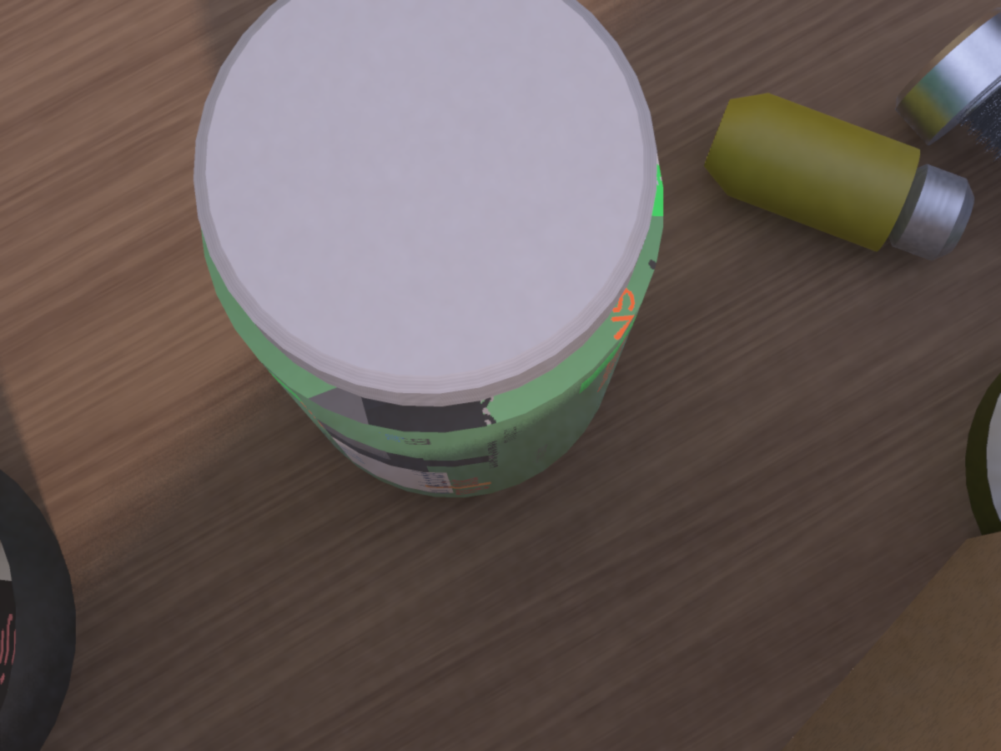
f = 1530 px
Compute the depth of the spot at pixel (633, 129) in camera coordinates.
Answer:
The camera is 20.3 centimeters from the spot at pixel (633, 129).
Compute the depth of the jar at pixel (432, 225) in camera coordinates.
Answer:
The camera is 20.1 centimeters from the jar at pixel (432, 225).
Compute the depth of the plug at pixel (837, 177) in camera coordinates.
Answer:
The camera is 31.0 centimeters from the plug at pixel (837, 177).
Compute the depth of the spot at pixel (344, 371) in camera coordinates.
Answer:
The camera is 19.9 centimeters from the spot at pixel (344, 371).
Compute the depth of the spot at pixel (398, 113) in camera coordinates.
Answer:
The camera is 20.4 centimeters from the spot at pixel (398, 113).
